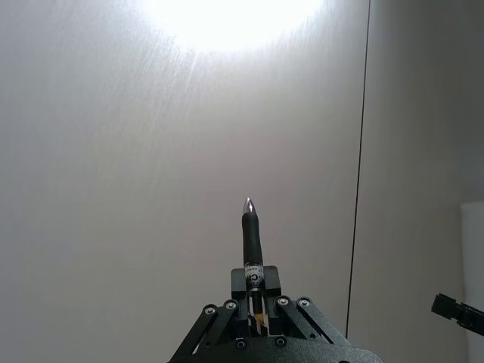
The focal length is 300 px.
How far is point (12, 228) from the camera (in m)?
0.313
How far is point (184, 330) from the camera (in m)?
0.382
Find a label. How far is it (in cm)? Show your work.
Position in the image: (254, 272)
Opposite edges: (253, 265), (255, 289)
Apparent size = sqrt((255 - 253)**2 + (289 - 265)**2) = 24 px
Physical size ~ 1.2 cm
Depth = focal length * physical size / apparent size = 300 * 1.2 / 24 = 15.0 cm
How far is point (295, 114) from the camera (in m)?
0.589
